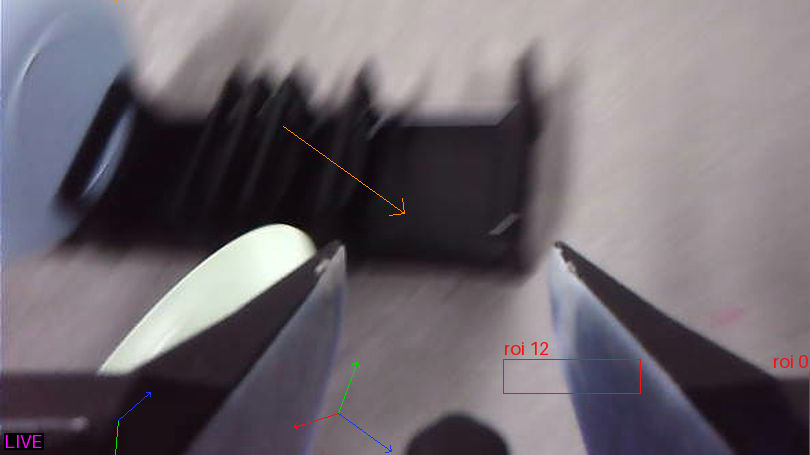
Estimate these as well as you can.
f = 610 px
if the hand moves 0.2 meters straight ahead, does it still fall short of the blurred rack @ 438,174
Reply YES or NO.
YES.
